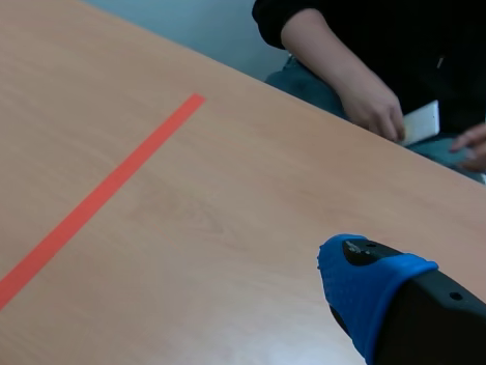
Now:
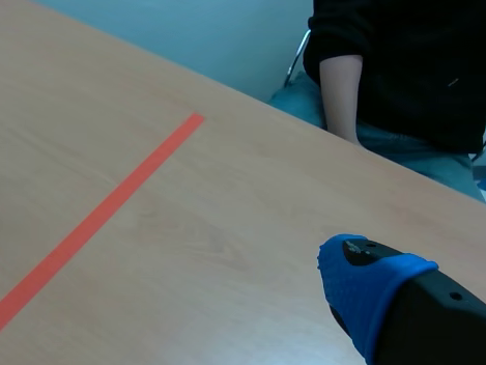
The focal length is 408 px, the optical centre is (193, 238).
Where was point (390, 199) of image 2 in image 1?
[391, 182]
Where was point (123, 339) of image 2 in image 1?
[123, 319]
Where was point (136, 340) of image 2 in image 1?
[135, 321]
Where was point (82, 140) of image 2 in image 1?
[81, 120]
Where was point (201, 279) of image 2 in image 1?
[201, 260]
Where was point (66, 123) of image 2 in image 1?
[65, 104]
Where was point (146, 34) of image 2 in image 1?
[146, 14]
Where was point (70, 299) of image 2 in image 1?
[70, 279]
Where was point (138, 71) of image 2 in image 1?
[137, 50]
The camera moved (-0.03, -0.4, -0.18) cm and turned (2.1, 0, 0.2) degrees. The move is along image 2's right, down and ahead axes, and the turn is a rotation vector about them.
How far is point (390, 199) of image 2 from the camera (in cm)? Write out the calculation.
Match in image 1: (391, 182)
Lens distortion: small
Without the rotation = (391, 182) rotated by (-2.1, 0, -0.2) degrees = (390, 196)
Shift in y = 196 - 199 = -3 px, too small to triangulate
Depth ≈ 52.4 cm
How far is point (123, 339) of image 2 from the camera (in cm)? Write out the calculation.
Match in image 1: (123, 319)
Lens distortion: small
Without the rotation = (123, 319) rotated by (-2.1, 0, -0.2) degrees = (123, 335)
Shift in y = 335 - 339 = -4 px, too small to triangulate
Depth ≈ 35.3 cm
